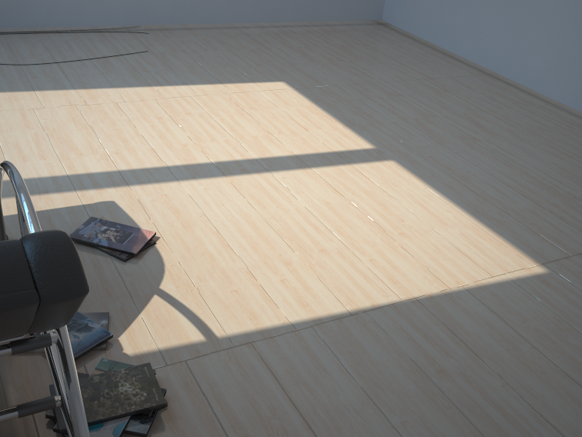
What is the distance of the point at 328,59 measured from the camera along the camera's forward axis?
18.5ft

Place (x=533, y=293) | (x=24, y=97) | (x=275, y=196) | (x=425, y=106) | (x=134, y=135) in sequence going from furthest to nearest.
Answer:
(x=425, y=106), (x=24, y=97), (x=134, y=135), (x=275, y=196), (x=533, y=293)

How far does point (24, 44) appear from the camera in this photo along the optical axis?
5118 millimetres

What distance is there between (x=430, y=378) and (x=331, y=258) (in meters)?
0.77

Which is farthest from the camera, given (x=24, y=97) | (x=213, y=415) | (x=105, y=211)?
(x=24, y=97)

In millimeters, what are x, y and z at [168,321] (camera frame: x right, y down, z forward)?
(-447, 375, 2517)

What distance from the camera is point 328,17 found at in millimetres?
6613

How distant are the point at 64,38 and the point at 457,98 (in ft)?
10.1

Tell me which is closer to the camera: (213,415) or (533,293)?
(213,415)

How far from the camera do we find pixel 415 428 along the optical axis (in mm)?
2191

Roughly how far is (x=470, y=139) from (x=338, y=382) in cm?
255

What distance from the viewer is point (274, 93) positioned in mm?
4770

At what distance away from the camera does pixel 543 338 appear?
2.67 meters

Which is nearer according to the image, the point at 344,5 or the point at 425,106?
the point at 425,106

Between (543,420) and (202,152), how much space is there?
2.27 metres

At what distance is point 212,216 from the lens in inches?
126

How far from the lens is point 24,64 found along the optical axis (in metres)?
4.74

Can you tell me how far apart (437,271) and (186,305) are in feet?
3.66

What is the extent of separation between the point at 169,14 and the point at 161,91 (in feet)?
5.21

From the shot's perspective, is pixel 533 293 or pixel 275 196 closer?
pixel 533 293

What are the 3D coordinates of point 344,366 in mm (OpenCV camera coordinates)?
(186, 518, 2405)

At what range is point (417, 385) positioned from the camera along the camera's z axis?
2.36 m

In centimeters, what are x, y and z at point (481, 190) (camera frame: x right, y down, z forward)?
(106, -16, 376)
